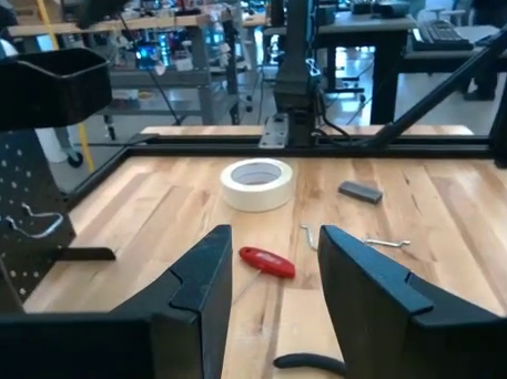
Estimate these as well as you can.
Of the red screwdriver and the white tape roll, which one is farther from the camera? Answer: The white tape roll.
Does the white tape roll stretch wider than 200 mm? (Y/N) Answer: N.
